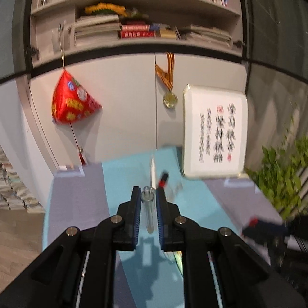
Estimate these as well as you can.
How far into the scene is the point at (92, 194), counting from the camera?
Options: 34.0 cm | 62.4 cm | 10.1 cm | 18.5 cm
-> 34.0 cm
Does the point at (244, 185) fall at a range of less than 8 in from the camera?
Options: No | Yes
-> No
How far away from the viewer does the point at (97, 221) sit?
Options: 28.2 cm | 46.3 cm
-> 28.2 cm
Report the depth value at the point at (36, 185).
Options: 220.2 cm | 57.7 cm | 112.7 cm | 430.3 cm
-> 57.7 cm
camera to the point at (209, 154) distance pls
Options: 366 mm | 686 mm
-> 366 mm
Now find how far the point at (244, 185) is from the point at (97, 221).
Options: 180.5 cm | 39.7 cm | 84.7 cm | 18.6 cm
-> 39.7 cm
